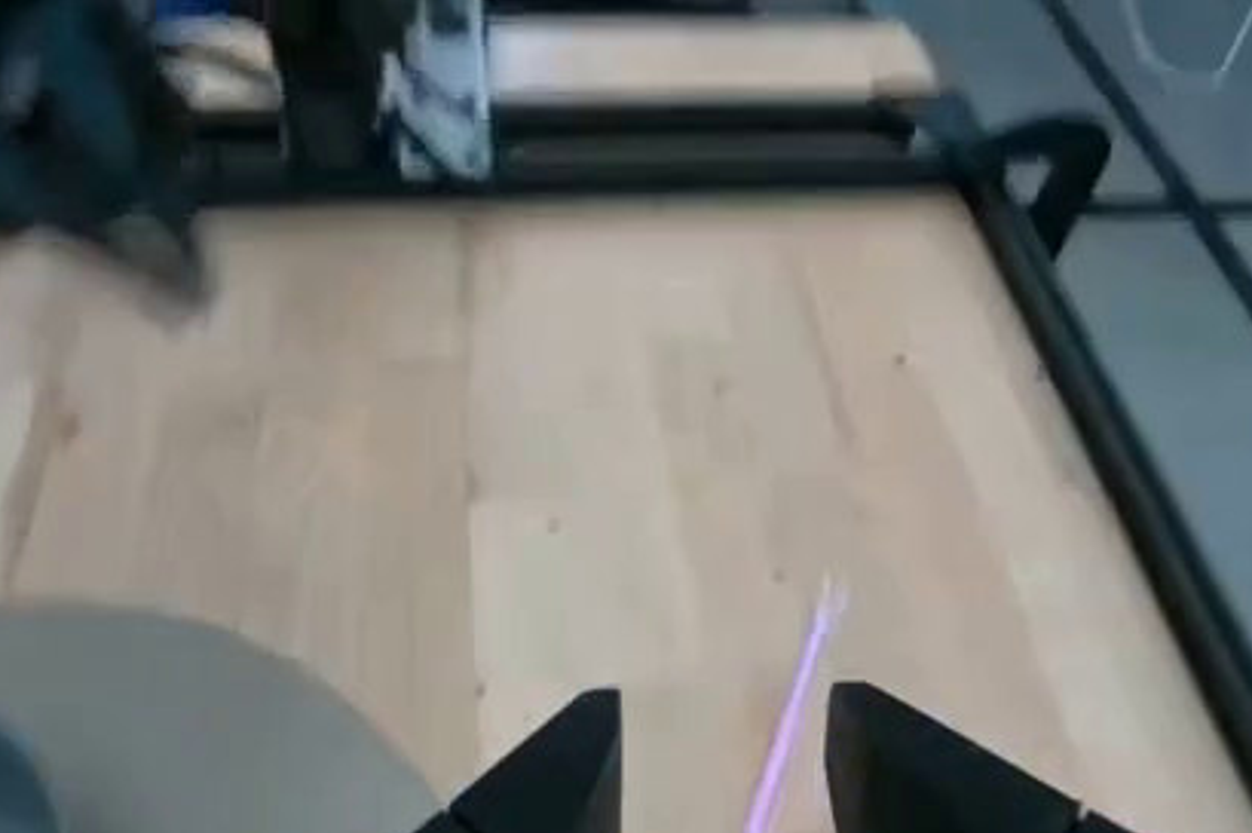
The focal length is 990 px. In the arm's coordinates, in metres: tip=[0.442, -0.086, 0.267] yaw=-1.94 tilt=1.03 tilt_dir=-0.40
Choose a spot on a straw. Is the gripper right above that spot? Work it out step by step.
Straw: pixel (766, 800)
Going straight down, the gripper lands: below the image
Gap right in the image ≈ 0.058 m
Gap up in the image ≈ 0.113 m
Image right, in the arm's axes = (cos(yaw), sin(yaw)) = (cos(-1.94), sin(-1.94)) = (-0.361, -0.933)
Image up, in the arm's axes = (-sin(yaw), cos(yaw)) = (0.933, -0.361)
Move = gap right × image right + gap up × image up = 0.058 × (-0.361, -0.933) + 0.113 × (0.933, -0.361) = (0.084, -0.095) m
Target = tip + move = (0.442, -0.086) + (0.084, -0.095) = (0.526, -0.181) m
Length of the move = √(0.084² + (-0.095)²) = 0.127 m
Lined up (within 0.02 m)? 0.127 ≥ 0.02, so no
